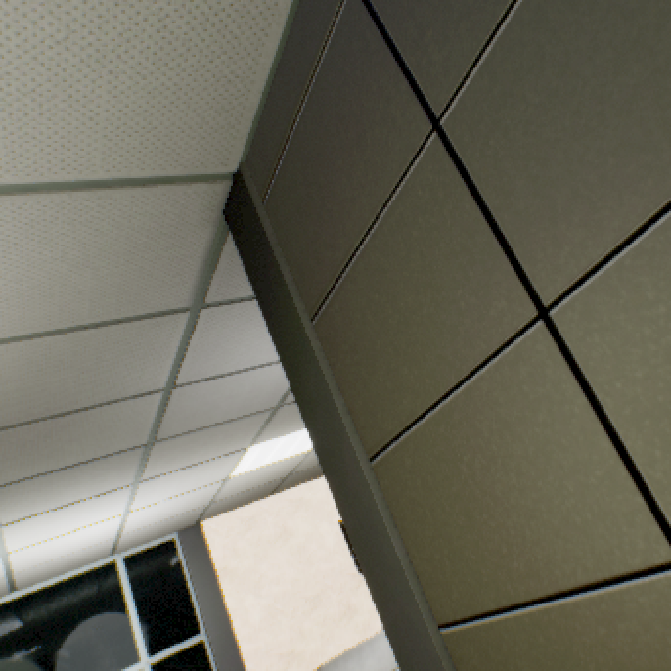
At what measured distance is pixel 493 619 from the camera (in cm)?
156

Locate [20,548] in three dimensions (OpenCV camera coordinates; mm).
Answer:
(-2746, 1866, 6187)

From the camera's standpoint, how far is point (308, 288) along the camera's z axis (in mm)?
2108

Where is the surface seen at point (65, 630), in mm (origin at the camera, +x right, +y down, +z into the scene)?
(-2956, 3277, 7800)

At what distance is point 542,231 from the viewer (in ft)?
3.80

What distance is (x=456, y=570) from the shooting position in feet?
5.45

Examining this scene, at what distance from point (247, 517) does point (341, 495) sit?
23.4ft

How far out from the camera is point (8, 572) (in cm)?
684

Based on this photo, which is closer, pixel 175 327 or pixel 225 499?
pixel 175 327

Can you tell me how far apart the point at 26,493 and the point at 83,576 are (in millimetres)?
3761

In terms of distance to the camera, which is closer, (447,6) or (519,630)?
(447,6)

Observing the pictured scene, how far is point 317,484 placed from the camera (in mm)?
9416

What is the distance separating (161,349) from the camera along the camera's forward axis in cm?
353

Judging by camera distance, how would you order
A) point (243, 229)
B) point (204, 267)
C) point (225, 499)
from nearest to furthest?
point (243, 229)
point (204, 267)
point (225, 499)

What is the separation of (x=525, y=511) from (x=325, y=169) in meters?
1.10

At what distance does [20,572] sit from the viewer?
6996 millimetres

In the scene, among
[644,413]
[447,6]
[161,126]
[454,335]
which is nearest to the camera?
[644,413]

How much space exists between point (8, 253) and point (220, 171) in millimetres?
779

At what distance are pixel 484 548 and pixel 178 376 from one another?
9.05ft

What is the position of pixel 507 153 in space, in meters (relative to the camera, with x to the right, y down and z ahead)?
(0.35, -0.37, 1.20)

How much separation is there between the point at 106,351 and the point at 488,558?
237 centimetres

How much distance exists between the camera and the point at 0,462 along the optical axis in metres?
4.12

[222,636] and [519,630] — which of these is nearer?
[519,630]
